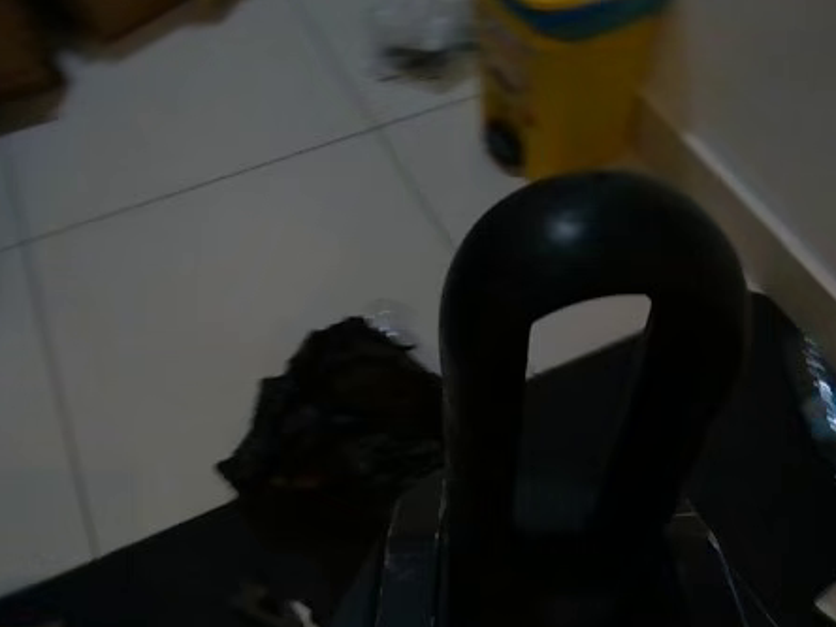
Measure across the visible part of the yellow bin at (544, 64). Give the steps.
True size ~ 21.1 cm
Endpoints: (482, 64), (648, 64)
Size in the image = 648 - 482 = 166 px
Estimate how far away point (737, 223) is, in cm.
92.3
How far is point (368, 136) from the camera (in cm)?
107.6
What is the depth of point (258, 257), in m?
0.956
